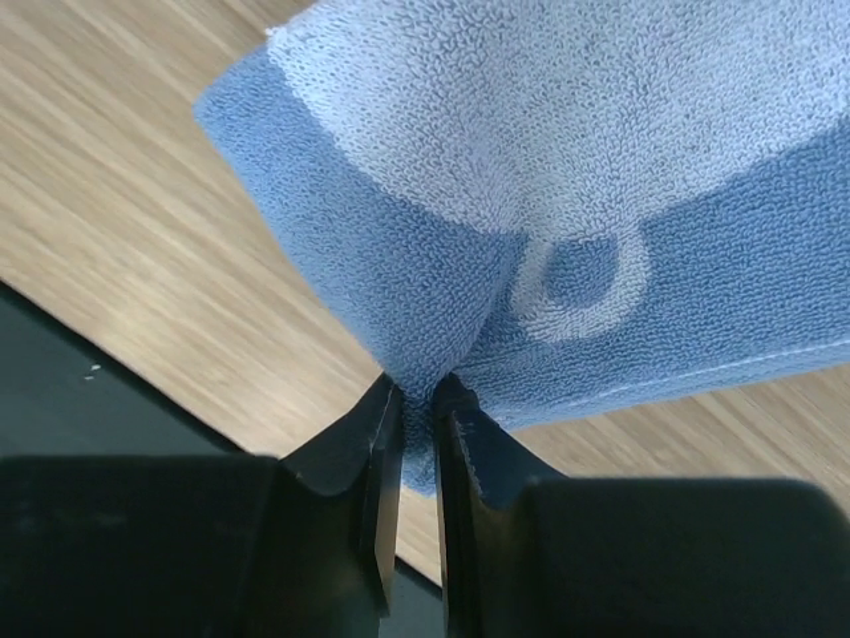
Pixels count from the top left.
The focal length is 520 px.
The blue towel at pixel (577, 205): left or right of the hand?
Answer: right
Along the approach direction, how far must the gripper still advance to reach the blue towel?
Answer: about 2.6 centimeters
